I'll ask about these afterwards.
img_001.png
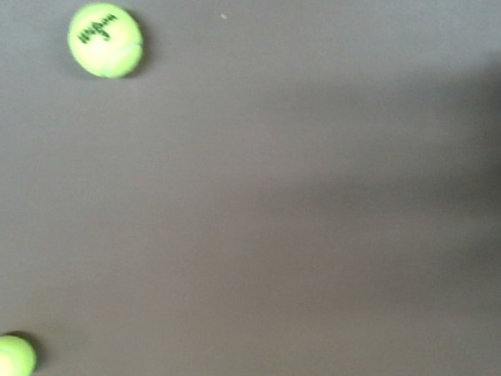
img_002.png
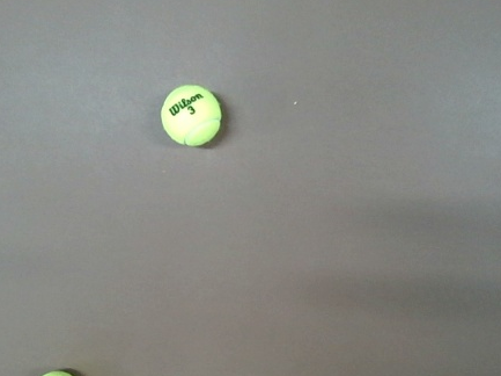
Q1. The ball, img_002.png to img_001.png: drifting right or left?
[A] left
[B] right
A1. [A]

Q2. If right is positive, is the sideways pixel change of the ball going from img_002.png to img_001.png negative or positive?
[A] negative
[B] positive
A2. [A]

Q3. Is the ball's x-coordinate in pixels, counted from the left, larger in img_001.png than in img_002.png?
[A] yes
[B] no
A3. [B]

